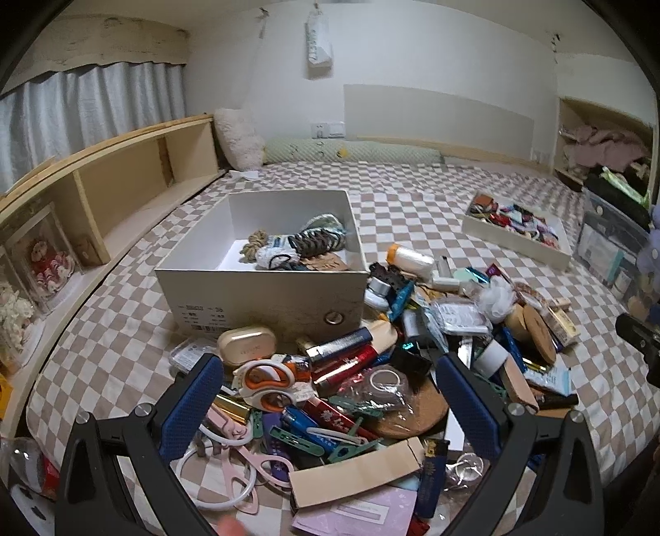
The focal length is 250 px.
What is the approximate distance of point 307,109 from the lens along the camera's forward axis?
1064mm

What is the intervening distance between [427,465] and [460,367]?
13.4cm

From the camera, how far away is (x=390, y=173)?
37.57 inches

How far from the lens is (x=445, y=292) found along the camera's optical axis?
0.362m

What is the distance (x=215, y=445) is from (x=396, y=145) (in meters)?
1.285

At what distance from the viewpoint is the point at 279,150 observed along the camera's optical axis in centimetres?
109.4

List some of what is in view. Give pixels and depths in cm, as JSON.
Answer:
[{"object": "white cardboard box", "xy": [264, 288], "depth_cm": 27.0}]

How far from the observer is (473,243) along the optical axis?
1.732 feet

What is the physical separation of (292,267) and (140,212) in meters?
0.728

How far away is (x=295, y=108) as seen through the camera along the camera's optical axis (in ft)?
3.481

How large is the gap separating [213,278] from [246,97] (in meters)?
1.261

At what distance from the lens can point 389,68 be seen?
886mm

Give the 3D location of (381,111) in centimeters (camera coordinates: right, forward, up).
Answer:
(27.0, 104.4, 85.9)

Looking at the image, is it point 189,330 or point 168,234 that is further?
point 168,234

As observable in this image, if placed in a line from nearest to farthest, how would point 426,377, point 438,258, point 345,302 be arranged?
point 426,377 → point 345,302 → point 438,258

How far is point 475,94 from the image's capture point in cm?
88.9

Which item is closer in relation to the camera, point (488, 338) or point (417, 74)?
point (488, 338)

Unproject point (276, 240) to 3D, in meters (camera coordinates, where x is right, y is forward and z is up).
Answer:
(-0.109, 0.528, 0.090)
